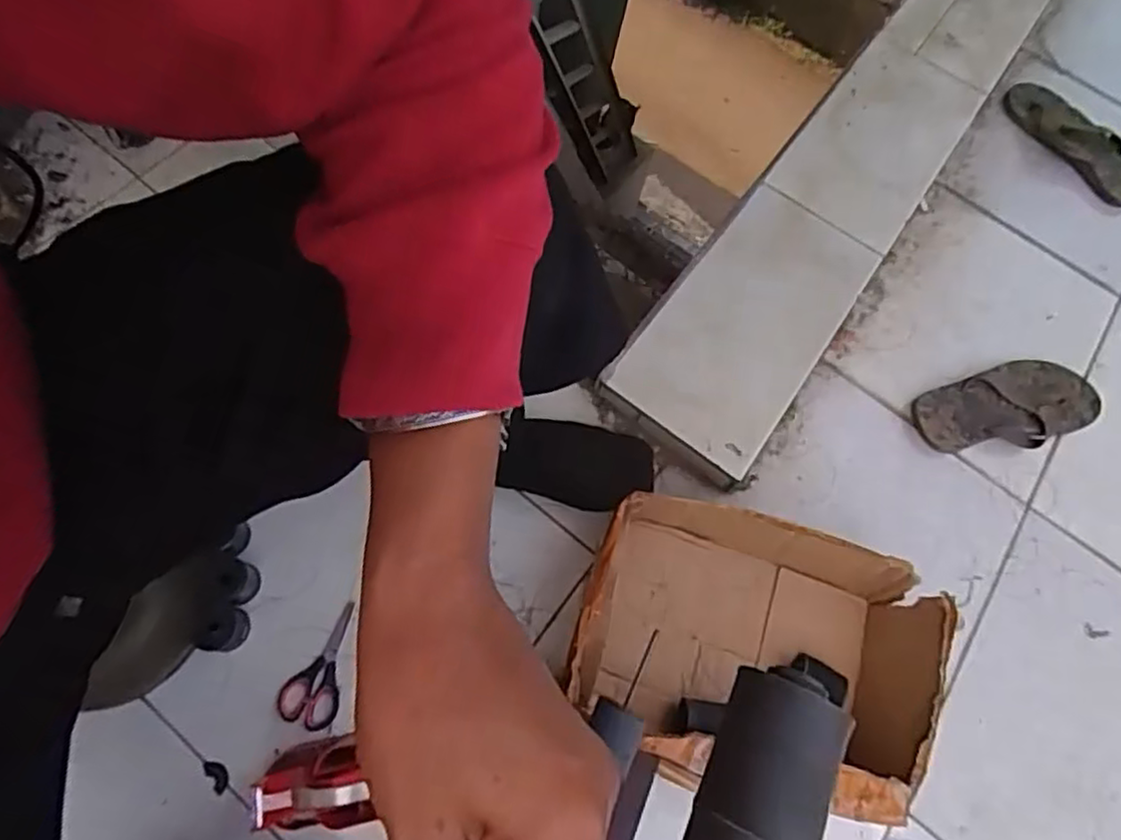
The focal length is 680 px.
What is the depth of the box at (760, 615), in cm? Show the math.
Edges: (580, 610), (943, 702)
True size across the view ≈ 38.7 cm
Size in the image = √((943 − 580)² + (702 − 610)²) = 374 px
Distance from the camera = focal length × true size ÷ size in the image = 680 × 38.7 ÷ 374 = 70.4 cm
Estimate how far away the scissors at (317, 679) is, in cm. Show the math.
Edges: (345, 604), (325, 732)
True size across the view ≈ 13.9 cm
Size in the image = √((345 − 325)² + (732 − 604)²) = 130 px
Distance from the camera = focal length × true size ÷ size in the image = 680 × 13.9 ÷ 130 = 72.7 cm
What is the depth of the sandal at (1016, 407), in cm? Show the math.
Edges: (921, 439), (1090, 382)
True size across the view ≈ 23.4 cm
Size in the image = √((1090 − 921)² + (439 − 382)²) = 178 px
Distance from the camera = focal length × true size ÷ size in the image = 680 × 23.4 ÷ 178 = 89.4 cm
